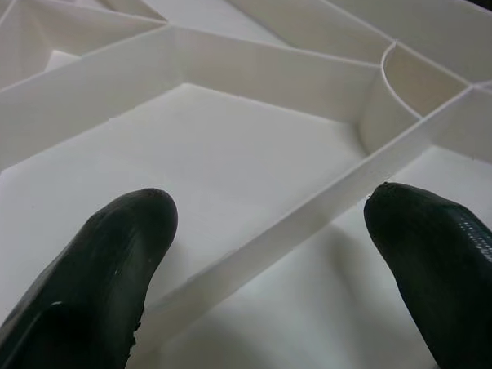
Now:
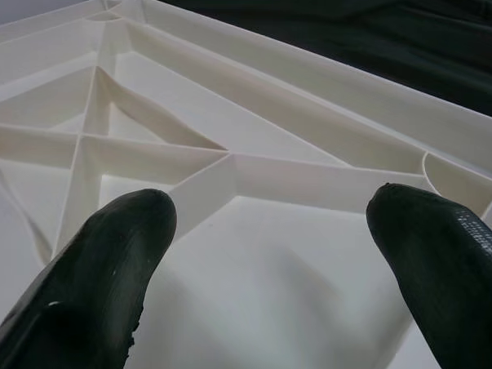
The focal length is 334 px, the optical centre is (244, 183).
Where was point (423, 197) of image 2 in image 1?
on the gripper
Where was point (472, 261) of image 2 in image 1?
on the gripper
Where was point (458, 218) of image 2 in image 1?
on the gripper
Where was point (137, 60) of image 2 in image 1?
out of view
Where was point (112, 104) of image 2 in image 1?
out of view
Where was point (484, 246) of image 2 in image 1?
on the gripper
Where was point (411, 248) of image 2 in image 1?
on the gripper
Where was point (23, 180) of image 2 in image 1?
out of view
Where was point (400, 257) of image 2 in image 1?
on the gripper
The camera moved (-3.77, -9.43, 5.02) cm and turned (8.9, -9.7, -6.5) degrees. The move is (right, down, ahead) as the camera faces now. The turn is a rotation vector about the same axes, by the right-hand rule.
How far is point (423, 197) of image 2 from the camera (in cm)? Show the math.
In image 1: it moves with the camera, so can't triangulate
Depth by eye ≈ 8.0 cm
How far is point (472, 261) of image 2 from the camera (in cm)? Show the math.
In image 1: it moves with the camera, so can't triangulate
Depth by eye ≈ 6.2 cm
